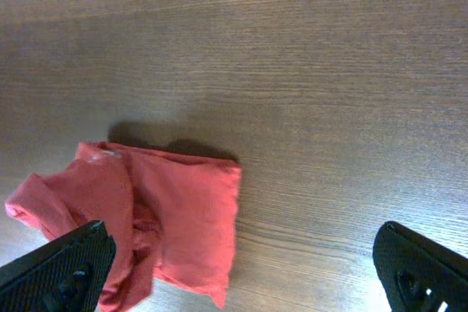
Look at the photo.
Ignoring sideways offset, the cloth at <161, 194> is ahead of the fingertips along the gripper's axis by 0.209 m.
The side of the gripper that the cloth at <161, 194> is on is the left.
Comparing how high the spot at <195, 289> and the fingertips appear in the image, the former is lower.
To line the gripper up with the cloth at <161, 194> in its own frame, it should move 0.097 m left and 0.109 m down.
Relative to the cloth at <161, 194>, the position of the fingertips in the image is lower.
